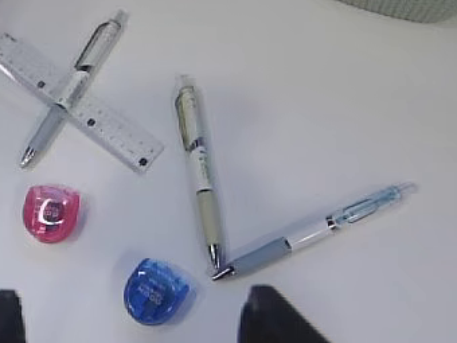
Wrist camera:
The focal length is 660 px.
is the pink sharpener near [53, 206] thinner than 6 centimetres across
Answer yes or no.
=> yes
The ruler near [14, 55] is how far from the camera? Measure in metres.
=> about 0.514 metres
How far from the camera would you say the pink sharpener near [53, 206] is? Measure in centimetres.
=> about 46.3 centimetres
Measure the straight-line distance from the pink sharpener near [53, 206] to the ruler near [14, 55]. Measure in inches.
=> about 5.1 inches
